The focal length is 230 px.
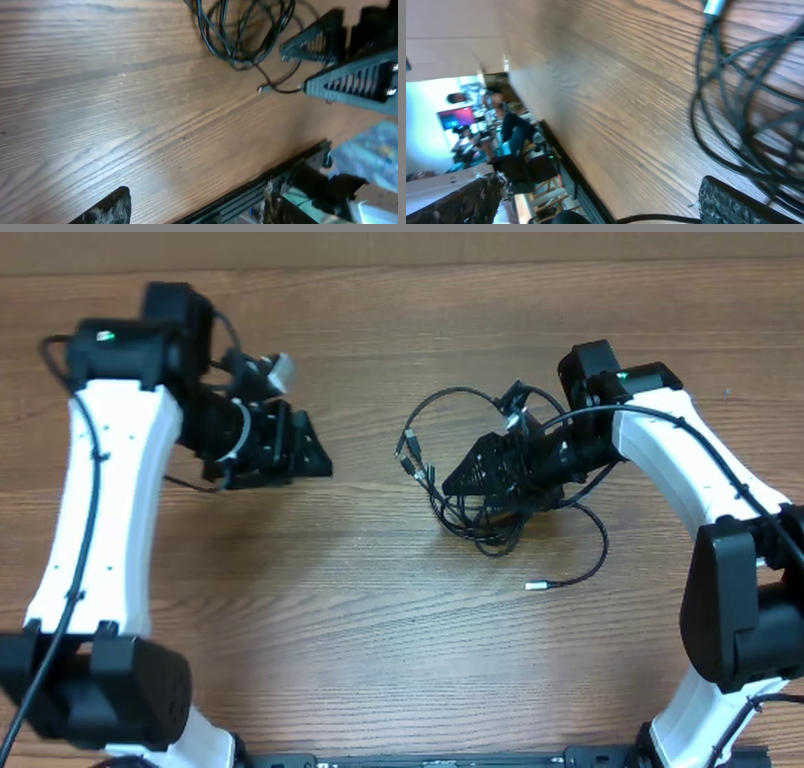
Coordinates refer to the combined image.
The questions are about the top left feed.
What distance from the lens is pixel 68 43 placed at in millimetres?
240

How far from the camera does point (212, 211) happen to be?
17.16 inches

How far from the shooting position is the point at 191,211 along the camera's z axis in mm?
432

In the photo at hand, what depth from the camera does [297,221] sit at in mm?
66

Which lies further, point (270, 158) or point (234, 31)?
point (270, 158)

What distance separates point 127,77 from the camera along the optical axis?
0.935 feet

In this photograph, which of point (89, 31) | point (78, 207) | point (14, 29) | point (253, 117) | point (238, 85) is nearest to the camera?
point (14, 29)

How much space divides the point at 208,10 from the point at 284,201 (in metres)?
0.288

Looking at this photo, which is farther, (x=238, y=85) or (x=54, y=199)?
(x=238, y=85)

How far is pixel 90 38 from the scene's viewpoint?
24.9 cm

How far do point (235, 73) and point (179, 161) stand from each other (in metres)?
0.169

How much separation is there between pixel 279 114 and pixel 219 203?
22.0cm

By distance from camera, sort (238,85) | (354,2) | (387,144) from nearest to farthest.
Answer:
(238,85) → (354,2) → (387,144)

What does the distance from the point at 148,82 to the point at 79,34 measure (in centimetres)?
9.3

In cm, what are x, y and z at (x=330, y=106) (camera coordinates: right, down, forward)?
(33.5, -1.4, 58.3)

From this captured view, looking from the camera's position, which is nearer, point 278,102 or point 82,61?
point 82,61

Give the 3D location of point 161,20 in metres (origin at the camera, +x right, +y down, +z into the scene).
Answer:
(-0.046, -0.111, 0.283)

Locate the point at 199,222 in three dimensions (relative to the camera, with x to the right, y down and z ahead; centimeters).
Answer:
(0.1, 20.6, 42.5)

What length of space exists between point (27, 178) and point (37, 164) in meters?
0.020

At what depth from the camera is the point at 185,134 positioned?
362mm

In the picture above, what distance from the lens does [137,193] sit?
351mm

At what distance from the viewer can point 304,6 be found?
0.409 m
